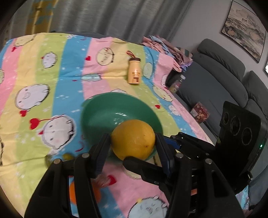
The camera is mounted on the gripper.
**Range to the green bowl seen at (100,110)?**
Roughly 29.2 centimetres

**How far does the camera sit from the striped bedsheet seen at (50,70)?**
Roughly 32.1 centimetres

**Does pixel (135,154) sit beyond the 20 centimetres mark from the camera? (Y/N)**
N

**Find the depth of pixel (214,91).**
Roughly 60.9 centimetres

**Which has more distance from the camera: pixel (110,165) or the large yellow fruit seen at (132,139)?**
Pixel (110,165)

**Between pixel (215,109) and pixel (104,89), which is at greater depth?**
Pixel (215,109)

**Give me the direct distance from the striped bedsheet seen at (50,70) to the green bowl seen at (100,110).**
Roughly 33.3 centimetres

